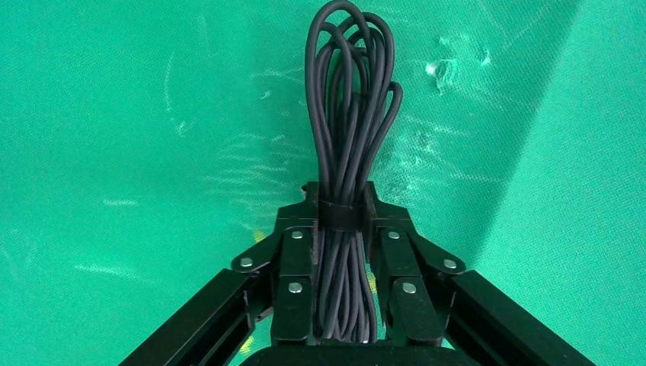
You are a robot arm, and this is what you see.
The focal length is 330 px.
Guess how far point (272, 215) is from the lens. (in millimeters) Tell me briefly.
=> 171 mm or so.
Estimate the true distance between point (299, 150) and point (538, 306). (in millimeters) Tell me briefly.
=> Somewhere around 148 mm.
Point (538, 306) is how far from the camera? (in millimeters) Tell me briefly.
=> It's about 171 mm away.
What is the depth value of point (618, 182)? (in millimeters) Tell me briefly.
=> Depth: 159 mm.
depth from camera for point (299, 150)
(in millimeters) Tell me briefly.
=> That's 165 mm.
